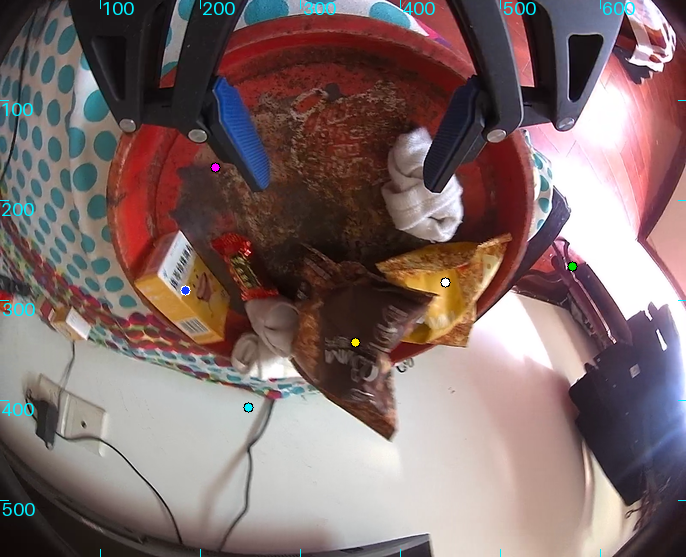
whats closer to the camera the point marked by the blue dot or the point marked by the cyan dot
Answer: The point marked by the blue dot
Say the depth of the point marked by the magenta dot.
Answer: 15.1 centimeters
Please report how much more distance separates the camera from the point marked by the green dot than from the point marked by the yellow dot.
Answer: 80.4 centimeters
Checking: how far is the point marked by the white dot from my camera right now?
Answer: 18.4 centimeters
